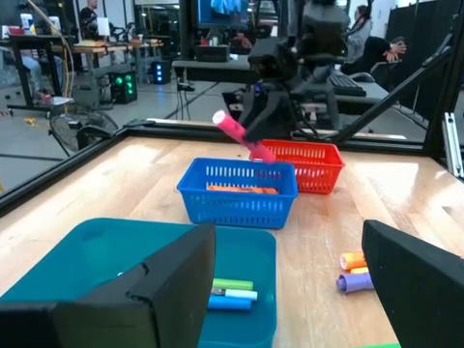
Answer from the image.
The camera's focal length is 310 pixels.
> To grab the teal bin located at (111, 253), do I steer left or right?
Left
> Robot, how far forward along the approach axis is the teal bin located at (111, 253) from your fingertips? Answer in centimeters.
Around 16.5 centimeters
